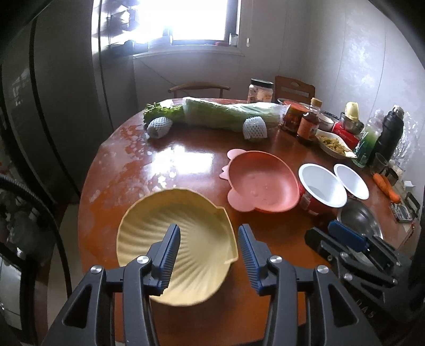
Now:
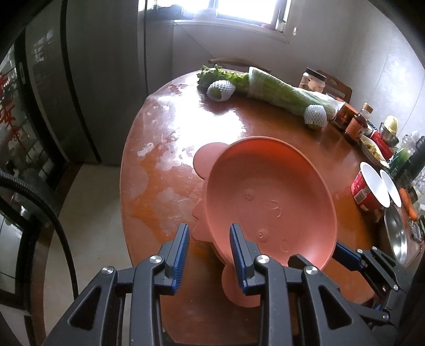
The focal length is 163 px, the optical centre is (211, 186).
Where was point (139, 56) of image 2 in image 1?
[100, 99]
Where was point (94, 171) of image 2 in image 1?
hidden
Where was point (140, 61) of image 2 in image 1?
[101, 103]
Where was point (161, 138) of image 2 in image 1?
[107, 183]
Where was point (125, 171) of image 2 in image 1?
[81, 214]
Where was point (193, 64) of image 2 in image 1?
[155, 94]
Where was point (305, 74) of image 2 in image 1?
[250, 86]
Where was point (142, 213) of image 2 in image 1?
[91, 245]
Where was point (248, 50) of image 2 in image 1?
[205, 71]
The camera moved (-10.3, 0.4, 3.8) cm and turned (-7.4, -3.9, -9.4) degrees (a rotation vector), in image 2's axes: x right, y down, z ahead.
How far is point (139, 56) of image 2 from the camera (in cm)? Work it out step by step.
Same point in image 1: (100, 99)
Lens distortion: too large to triangulate
Depth ≈ 52.4 cm
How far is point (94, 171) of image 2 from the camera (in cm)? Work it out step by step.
Same point in image 1: hidden, so can't triangulate
Depth ≈ 107.2 cm
